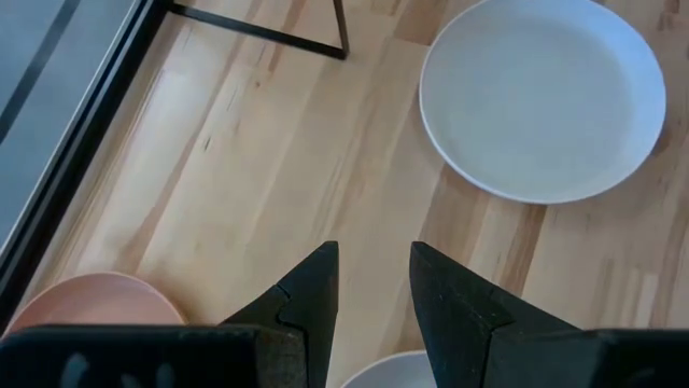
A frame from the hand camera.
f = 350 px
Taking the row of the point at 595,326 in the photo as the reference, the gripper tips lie above it.
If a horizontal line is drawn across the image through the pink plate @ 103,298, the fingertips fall above it.
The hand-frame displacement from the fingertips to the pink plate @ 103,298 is 9 inches left, 5 inches down and 6 inches forward.
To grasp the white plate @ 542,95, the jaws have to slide right.
